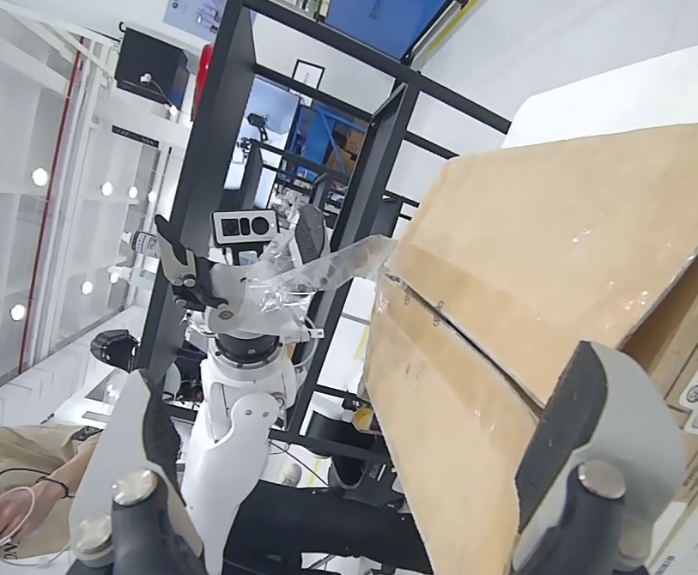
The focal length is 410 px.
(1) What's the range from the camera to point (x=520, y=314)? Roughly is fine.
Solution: approx. 19 centimetres
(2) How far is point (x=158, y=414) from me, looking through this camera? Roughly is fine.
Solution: approx. 10 centimetres
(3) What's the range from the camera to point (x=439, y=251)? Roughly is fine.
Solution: approx. 33 centimetres
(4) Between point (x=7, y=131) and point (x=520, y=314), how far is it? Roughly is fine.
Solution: approx. 560 centimetres
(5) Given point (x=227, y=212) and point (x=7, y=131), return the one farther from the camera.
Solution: point (x=7, y=131)
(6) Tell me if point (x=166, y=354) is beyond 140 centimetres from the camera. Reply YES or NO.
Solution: NO
